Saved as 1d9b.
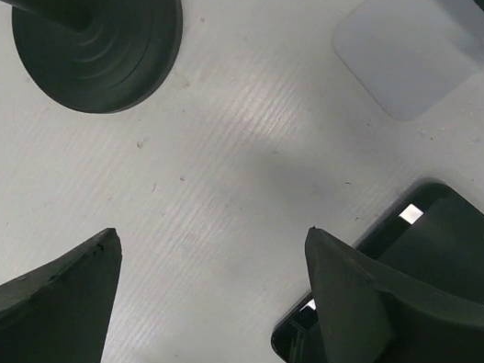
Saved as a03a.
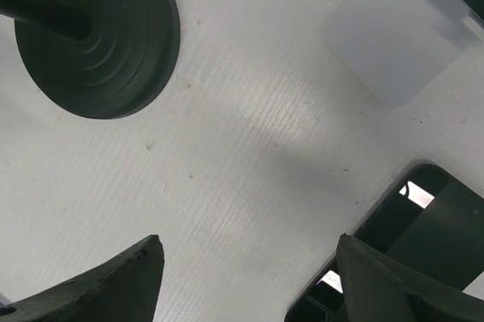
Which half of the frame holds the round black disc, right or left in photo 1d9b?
Left
